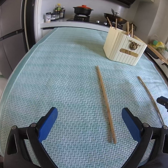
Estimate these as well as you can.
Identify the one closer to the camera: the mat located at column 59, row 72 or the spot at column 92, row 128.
the spot at column 92, row 128
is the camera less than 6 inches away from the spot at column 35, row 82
nope
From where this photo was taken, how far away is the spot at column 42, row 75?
214 millimetres
